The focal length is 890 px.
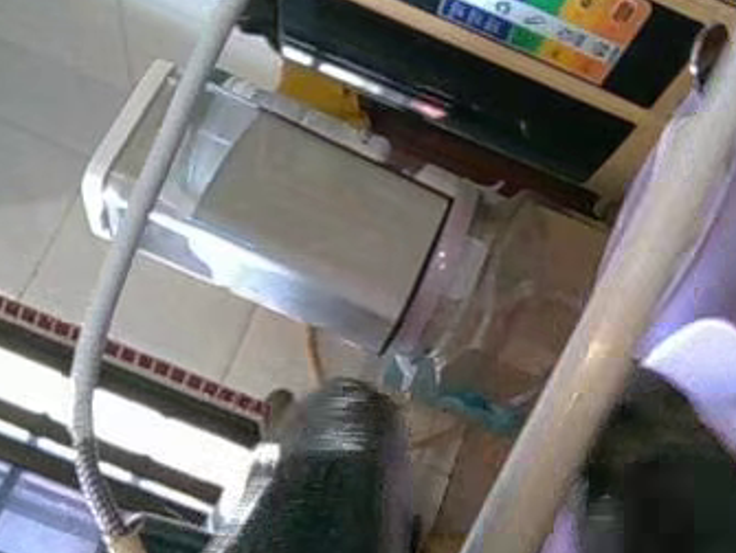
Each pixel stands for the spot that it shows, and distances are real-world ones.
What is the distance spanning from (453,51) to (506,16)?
0.173 ft

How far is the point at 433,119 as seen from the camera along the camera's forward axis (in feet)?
1.98

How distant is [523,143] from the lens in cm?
58.5

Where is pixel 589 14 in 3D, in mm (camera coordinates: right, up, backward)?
(115, 135, -463)

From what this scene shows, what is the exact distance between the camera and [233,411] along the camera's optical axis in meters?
0.98

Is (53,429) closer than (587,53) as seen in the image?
No

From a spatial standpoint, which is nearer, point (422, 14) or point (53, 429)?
point (422, 14)

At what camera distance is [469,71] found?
1.785ft

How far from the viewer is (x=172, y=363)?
3.204 feet

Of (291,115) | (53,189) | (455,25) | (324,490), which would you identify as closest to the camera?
(324,490)

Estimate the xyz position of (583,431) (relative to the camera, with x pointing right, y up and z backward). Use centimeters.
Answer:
(1.8, -1.3, -7.4)

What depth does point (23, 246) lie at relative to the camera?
3.219 feet

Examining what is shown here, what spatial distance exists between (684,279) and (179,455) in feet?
2.45

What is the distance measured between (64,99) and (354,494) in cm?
102.2

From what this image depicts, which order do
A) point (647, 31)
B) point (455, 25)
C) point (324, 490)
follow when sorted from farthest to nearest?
point (455, 25)
point (647, 31)
point (324, 490)

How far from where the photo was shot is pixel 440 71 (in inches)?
21.92

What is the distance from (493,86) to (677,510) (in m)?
0.50

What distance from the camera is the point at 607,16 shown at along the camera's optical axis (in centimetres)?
45.8

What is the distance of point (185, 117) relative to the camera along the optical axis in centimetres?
50.9

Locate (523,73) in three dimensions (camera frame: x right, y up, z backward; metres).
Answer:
(0.092, 0.118, -0.524)

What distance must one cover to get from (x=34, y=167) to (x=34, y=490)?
37.1 cm

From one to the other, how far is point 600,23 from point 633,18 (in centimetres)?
1.8

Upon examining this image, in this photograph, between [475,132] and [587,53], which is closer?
[587,53]
